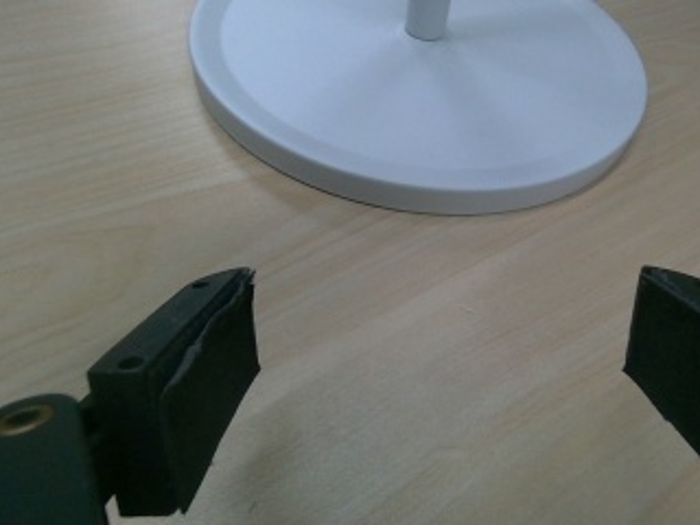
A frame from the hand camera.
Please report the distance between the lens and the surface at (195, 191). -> 17.2 cm
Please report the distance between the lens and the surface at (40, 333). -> 14.0 cm
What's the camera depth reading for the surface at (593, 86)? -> 20.2 cm
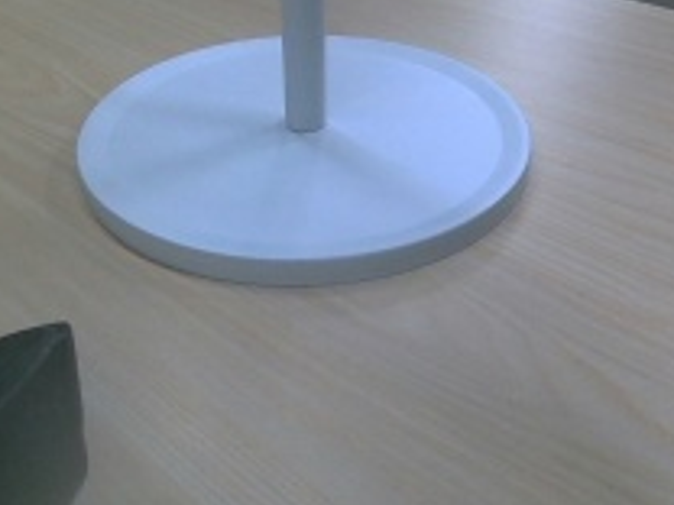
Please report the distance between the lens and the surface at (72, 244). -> 28.4 cm
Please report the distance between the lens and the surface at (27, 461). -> 7.7 cm
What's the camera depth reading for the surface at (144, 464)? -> 20.1 cm
